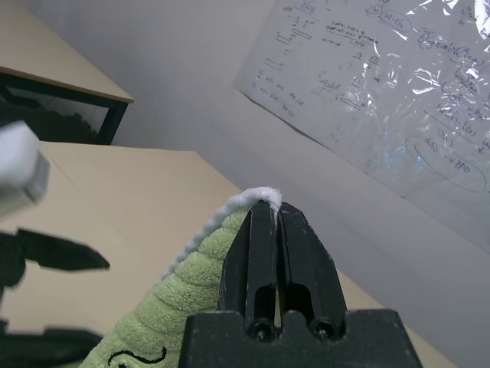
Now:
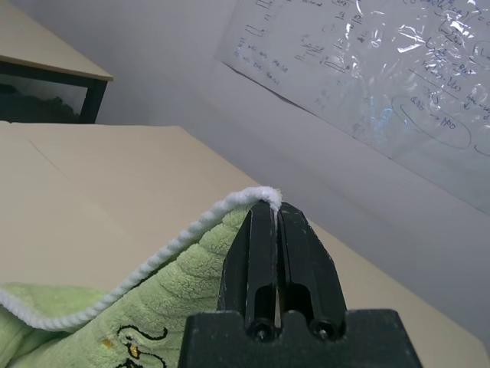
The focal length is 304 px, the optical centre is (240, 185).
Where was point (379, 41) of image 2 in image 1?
[395, 82]
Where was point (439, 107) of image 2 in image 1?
[453, 150]
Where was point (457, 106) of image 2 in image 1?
[471, 150]
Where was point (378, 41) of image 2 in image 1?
[394, 82]
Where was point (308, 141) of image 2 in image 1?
[320, 174]
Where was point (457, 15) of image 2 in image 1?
[472, 63]
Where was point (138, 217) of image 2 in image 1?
[149, 241]
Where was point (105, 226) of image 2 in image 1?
[117, 249]
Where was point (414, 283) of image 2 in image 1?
[424, 328]
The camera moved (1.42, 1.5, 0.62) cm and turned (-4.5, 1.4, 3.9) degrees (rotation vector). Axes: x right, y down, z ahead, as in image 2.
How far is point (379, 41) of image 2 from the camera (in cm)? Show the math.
In image 1: (395, 82)
Lens distortion: small
With the camera's turn undone = (395, 82) rotated by (4.5, -1.4, -3.9) degrees = (382, 46)
Parallax in y = 46 − 41 = 5 px, too small to triangulate
Depth ≈ 106.4 cm
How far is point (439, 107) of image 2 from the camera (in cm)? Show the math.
In image 1: (453, 150)
Lens distortion: small
With the camera's turn undone = (453, 150) rotated by (4.5, -1.4, -3.9) degrees = (441, 112)
Parallax in y = 112 − 107 = 5 px, too small to triangulate
Depth ≈ 100.6 cm
